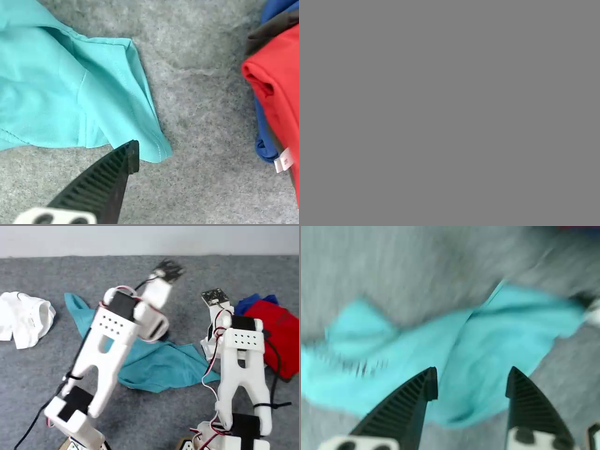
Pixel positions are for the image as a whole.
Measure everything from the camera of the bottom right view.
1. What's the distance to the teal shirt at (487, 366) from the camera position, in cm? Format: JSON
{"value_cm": 26.0}
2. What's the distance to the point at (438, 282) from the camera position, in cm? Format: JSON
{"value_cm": 26.0}
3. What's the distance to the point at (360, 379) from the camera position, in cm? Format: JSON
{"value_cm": 26.7}
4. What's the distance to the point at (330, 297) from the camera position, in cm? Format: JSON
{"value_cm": 26.6}
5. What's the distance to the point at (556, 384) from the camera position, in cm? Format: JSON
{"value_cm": 25.8}
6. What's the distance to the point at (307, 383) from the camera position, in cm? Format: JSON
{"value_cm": 27.0}
